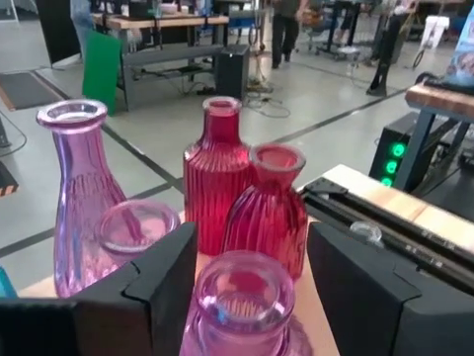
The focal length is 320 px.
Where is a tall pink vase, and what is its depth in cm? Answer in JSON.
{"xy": [73, 118], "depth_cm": 15.9}
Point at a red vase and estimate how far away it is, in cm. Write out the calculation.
Position in the image: (267, 225)
Edges: (235, 202), (306, 214)
Apparent size = √((306 − 235)² + (214 − 202)²) = 72 px
True size ≈ 5.1 cm
Depth = focal length × true size / apparent size = 320 × 5.1 / 72 = 22.7 cm
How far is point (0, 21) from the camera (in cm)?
534.0
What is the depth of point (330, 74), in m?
4.911
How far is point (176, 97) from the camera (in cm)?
368.7
